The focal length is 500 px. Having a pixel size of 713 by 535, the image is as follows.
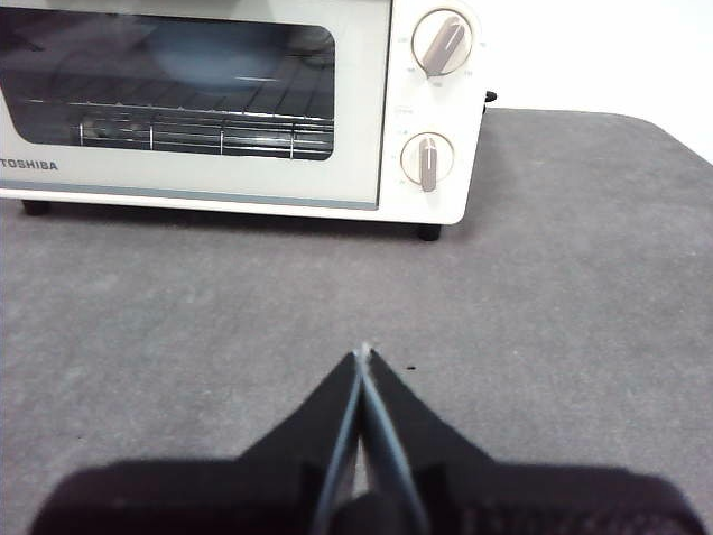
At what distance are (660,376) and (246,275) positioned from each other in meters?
0.271

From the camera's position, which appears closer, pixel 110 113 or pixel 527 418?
pixel 527 418

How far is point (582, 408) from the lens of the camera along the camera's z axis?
273mm

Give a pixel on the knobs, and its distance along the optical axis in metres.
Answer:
[443, 44], 0.302 metres

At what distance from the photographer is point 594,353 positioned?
310 millimetres

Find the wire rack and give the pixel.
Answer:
(205,131)

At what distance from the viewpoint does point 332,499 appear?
0.084 m

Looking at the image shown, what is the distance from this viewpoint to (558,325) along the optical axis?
33.0 centimetres

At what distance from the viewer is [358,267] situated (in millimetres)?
373

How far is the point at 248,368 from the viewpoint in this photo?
11.17 inches

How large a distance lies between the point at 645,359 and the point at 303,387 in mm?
209

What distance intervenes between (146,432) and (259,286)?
125 mm

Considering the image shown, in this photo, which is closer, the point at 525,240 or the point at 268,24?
the point at 268,24

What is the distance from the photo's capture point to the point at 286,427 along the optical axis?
8.9cm

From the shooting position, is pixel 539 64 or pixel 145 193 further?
pixel 539 64

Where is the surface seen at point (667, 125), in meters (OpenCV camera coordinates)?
(0.463, -0.212, 0.747)

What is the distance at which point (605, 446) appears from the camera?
9.98 inches

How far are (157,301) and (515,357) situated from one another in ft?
0.743

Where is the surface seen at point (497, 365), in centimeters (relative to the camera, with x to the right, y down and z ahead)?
(8.3, 5.8, 29.7)
